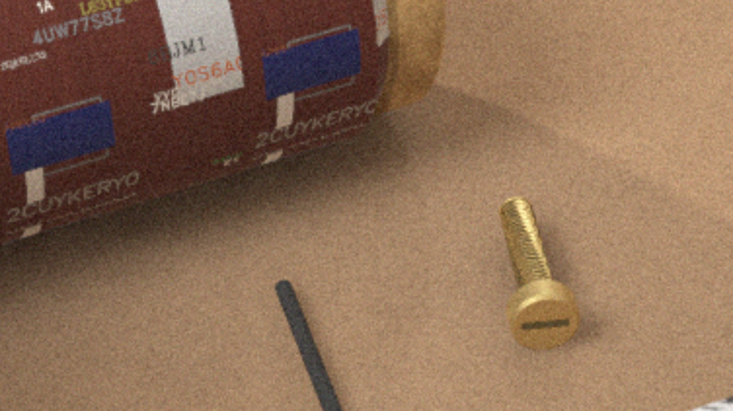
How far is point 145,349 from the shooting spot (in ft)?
1.582

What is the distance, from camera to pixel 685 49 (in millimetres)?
571

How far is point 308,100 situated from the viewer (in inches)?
19.60

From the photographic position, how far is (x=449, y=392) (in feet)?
1.528

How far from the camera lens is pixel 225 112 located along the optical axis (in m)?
0.488

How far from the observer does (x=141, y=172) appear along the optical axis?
0.491 metres
